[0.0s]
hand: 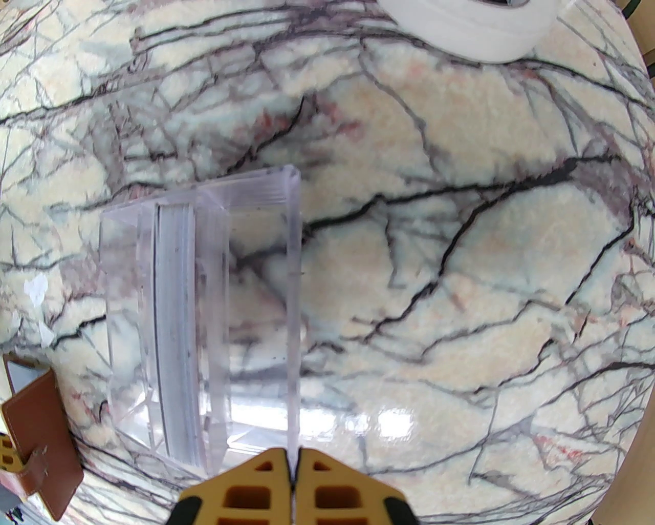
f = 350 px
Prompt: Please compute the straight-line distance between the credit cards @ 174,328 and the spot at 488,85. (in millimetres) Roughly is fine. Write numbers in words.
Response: one hundred ninety-four millimetres

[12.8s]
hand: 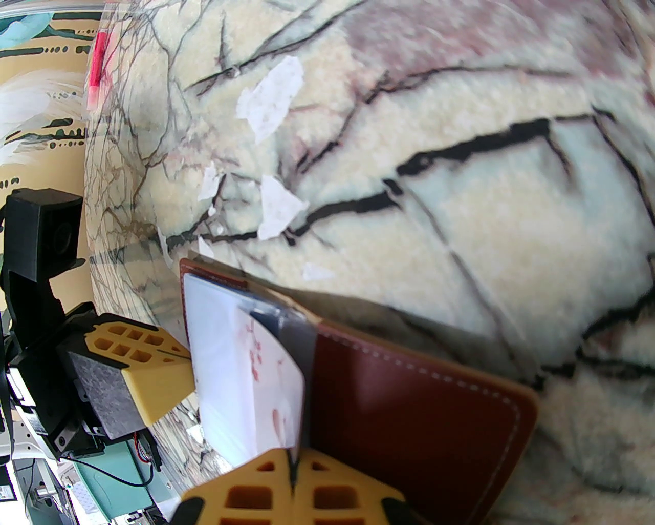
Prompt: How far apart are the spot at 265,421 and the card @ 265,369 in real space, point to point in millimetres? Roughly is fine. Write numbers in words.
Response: twenty-three millimetres

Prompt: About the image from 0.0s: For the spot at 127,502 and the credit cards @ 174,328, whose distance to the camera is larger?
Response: the spot at 127,502

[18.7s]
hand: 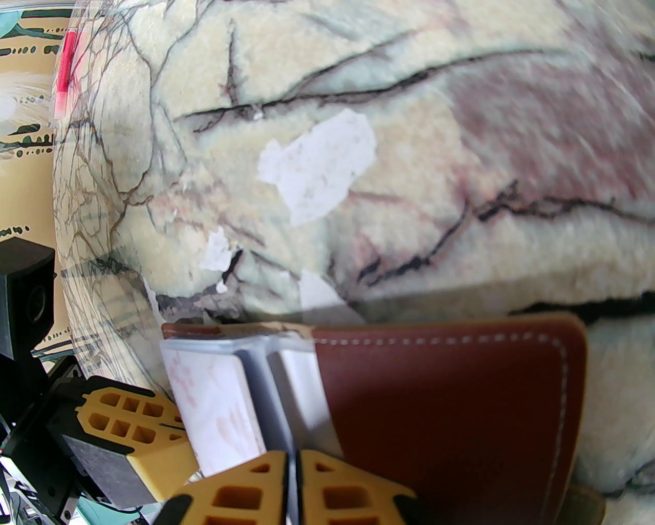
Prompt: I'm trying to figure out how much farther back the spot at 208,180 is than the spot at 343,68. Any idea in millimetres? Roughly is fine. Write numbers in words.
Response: forty-three millimetres

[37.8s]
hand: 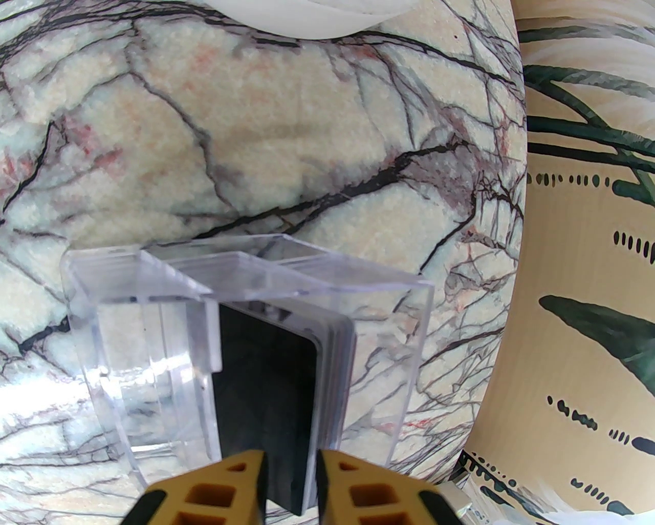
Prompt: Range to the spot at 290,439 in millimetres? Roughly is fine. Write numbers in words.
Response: ninety-five millimetres

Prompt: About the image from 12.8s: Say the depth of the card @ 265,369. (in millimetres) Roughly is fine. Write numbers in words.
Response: one hundred five millimetres

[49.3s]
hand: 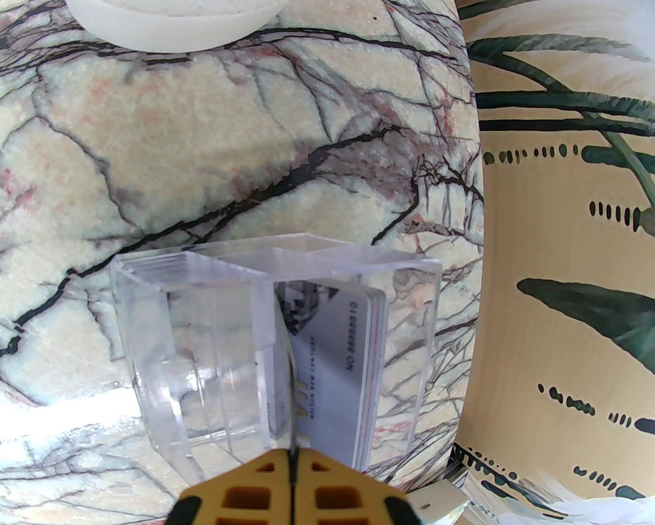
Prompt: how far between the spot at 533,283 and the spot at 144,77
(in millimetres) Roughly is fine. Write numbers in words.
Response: three hundred forty-one millimetres

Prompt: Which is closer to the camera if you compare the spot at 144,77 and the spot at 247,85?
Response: the spot at 144,77

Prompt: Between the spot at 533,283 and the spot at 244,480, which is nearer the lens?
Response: the spot at 244,480

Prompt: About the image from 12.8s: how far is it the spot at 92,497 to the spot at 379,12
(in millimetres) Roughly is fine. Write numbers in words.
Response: nine hundred eighty-three millimetres

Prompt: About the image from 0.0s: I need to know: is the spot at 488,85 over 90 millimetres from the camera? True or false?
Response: true

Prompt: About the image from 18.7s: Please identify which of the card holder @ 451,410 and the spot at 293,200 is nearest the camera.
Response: the card holder @ 451,410

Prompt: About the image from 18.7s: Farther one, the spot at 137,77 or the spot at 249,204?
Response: the spot at 137,77

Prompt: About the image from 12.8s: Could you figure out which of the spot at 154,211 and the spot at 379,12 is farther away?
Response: the spot at 154,211

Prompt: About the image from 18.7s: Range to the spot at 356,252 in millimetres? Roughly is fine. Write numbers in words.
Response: seventy-four millimetres

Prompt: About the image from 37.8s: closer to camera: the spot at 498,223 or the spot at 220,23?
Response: the spot at 220,23

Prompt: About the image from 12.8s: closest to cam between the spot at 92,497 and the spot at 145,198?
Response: the spot at 145,198

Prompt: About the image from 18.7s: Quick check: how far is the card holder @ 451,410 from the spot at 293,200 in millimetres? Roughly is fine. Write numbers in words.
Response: sixty millimetres

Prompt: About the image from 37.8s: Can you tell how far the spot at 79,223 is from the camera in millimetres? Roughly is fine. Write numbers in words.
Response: one hundred eight millimetres

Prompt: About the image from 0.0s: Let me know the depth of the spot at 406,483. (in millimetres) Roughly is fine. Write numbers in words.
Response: one hundred seventy-three millimetres

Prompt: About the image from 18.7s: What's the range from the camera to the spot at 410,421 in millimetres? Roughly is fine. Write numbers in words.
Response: sixty millimetres

